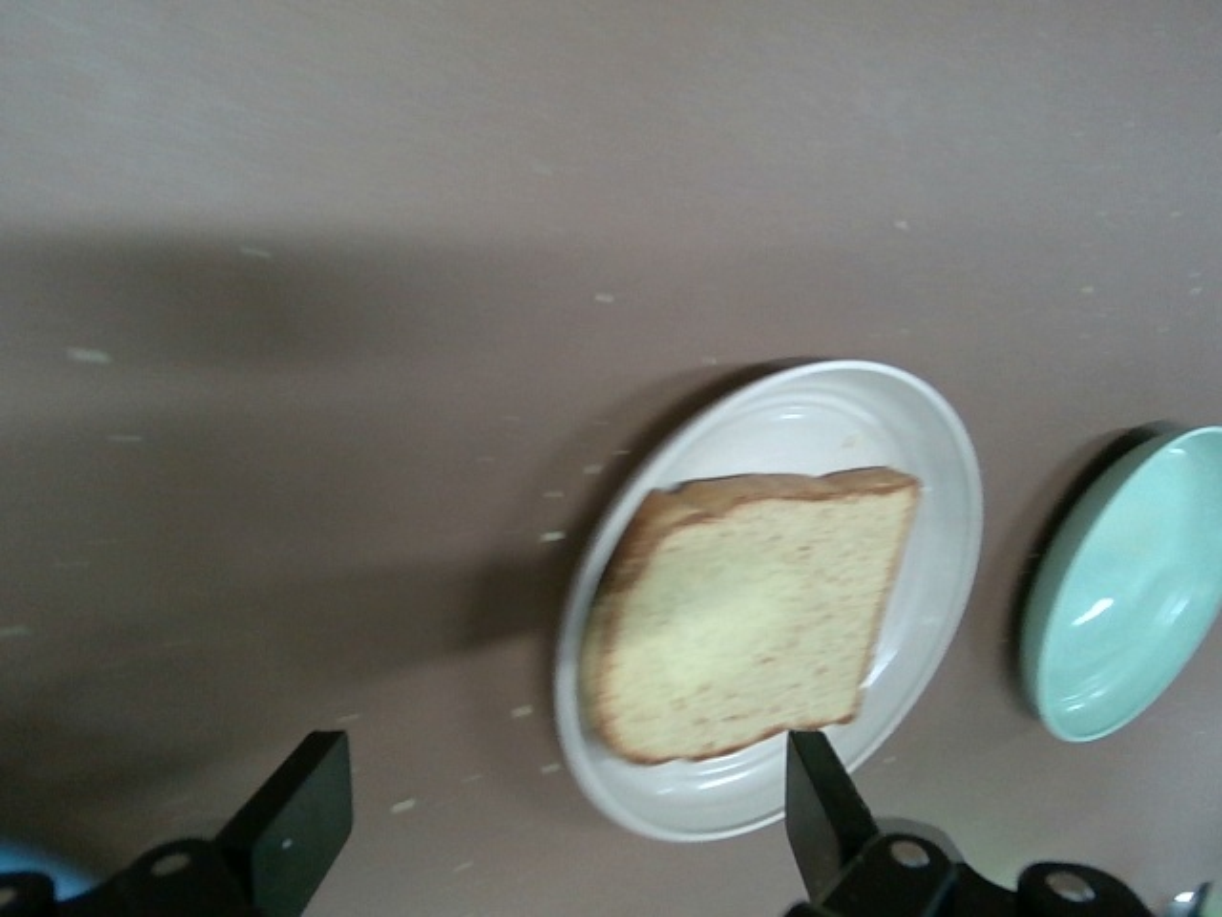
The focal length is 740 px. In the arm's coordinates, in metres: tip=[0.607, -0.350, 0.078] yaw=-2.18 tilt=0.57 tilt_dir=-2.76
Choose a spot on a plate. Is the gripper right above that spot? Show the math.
Plate: pixel (1127, 591)
Going straight down, the gripper lands at: (453, 571)
Offset right in the picture ~ 0.421 m
Offset up in the picture ~ -0.137 m
Picture right, in the arm's axes = (cos(yaw), sin(yaw)) = (cos(-2.18), sin(-2.18)) = (-0.572, -0.820)
Picture up, in the arm's axes = (-sin(yaw), cos(yaw)) = (0.820, -0.572)
Move = offset right * picture right + offset up * picture up = 0.421 * (-0.572, -0.820) + (-0.137) * (0.820, -0.572) = (-0.353, -0.267) m
Goal = tip + move = (0.607, -0.350) + (-0.353, -0.267) = (0.254, -0.617) m
Length of the move = sqrt((-0.353)**2 + (-0.267)**2) = 0.443 m
Lined up (within 0.02 m)? 0.443 >= 0.02, so no
